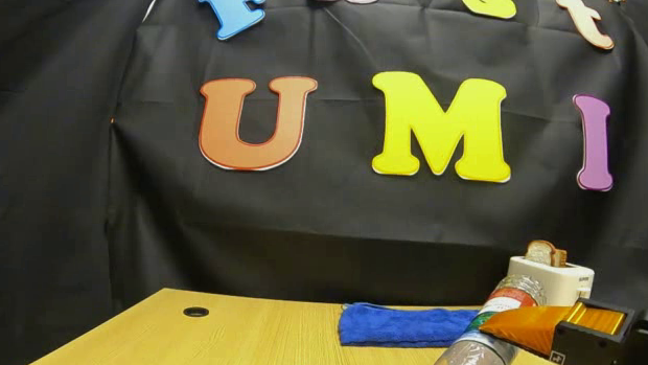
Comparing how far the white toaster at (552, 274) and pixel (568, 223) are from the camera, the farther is pixel (568, 223).
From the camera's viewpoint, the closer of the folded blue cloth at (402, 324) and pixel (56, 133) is the folded blue cloth at (402, 324).
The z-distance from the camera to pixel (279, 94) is 84.3 cm.
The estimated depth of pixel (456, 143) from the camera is 75.2 cm.
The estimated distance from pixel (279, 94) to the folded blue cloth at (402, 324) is 67.6 cm.
